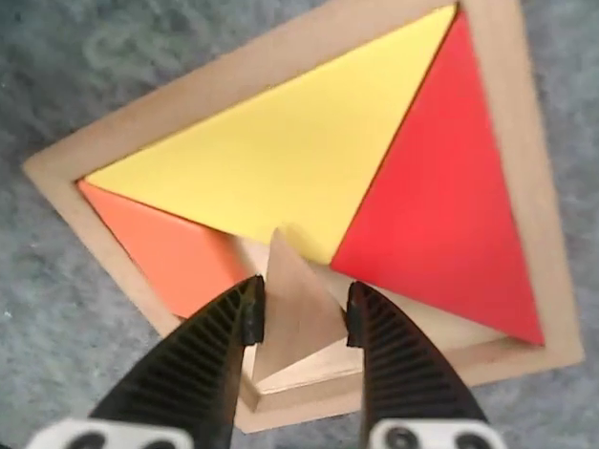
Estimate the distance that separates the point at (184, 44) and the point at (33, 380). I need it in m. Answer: It's about 0.150m.
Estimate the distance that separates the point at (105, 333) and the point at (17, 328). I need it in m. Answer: It's about 0.034m.
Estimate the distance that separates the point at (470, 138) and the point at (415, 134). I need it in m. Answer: It's about 0.014m.
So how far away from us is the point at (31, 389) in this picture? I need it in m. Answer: Close to 0.179m.
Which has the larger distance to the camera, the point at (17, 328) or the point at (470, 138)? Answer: The point at (17, 328) is deeper.
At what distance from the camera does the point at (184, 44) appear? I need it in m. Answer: I'd estimate 0.106m.
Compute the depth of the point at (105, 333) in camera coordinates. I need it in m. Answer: The point at (105, 333) sits about 0.159m away.
